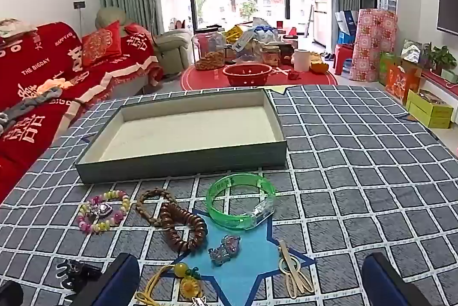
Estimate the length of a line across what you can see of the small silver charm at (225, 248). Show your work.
True size ~ 3.1 cm
Edges: (210, 258), (240, 240)
Size in pixels = sqrt((240 - 210)**2 + (258 - 240)**2) = 35 px
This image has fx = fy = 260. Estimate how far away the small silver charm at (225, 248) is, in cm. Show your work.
Depth = focal length * true size / size in pixels = 260 * 3.1 / 35 = 23.0 cm
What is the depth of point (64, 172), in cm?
36.0
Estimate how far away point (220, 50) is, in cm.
133.8
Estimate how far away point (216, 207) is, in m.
0.283
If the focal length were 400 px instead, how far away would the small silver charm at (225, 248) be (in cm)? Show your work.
Depth = focal length * true size / size in pixels = 400 * 3.1 / 35 = 35.4 cm
